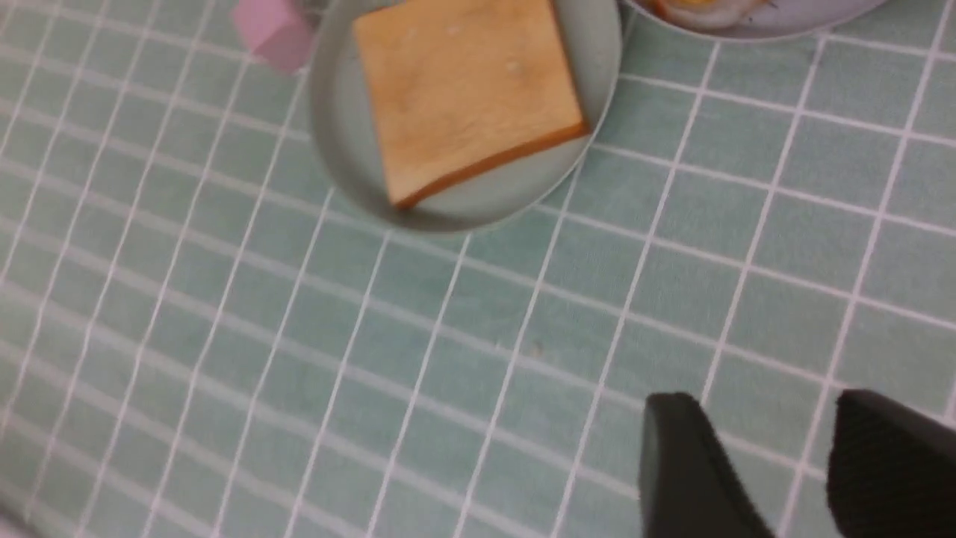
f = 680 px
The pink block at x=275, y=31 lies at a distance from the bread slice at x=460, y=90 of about 0.124 m.
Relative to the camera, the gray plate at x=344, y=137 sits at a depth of 0.410 m.
